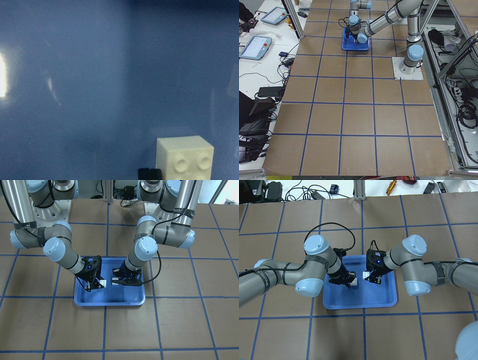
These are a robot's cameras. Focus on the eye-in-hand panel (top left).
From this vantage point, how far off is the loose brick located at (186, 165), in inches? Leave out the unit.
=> 5.6
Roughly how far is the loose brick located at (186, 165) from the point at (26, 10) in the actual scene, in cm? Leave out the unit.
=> 12.7
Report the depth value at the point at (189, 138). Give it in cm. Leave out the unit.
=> 15.9
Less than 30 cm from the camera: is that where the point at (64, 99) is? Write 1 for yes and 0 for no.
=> 1
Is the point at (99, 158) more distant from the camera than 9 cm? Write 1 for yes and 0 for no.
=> 1
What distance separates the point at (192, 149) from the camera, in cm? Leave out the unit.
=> 14.4
